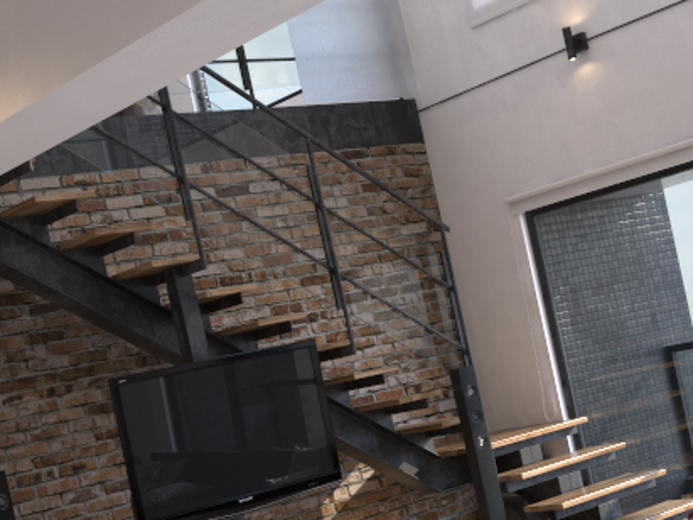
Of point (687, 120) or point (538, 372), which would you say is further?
point (538, 372)

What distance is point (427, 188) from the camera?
9709mm

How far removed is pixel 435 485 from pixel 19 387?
96.9 inches

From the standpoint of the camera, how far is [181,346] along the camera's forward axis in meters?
7.54

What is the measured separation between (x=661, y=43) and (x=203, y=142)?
2.58 metres

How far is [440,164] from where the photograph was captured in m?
9.68

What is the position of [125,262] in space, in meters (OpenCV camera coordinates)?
(-1.20, 0.02, 8.28)

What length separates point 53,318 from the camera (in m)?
7.96

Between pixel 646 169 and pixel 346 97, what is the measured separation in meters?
2.02

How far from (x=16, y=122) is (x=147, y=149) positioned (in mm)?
2896

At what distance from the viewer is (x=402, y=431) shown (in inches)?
335

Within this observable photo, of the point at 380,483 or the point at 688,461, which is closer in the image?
the point at 688,461

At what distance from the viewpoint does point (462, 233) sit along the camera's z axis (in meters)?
9.59

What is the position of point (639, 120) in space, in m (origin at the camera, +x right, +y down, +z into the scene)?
(1.64, -0.78, 8.35)

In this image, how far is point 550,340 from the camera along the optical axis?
9143 millimetres

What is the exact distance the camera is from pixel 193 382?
7267mm

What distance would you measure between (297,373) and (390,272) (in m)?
0.86

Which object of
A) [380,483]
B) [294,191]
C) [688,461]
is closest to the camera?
[294,191]

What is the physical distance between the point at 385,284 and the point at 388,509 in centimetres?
167

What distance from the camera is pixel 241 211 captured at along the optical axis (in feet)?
25.0

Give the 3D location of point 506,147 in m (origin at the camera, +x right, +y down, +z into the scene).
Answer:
(0.98, -0.69, 9.20)

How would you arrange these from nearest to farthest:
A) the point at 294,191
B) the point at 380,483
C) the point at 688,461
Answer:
1. the point at 294,191
2. the point at 688,461
3. the point at 380,483
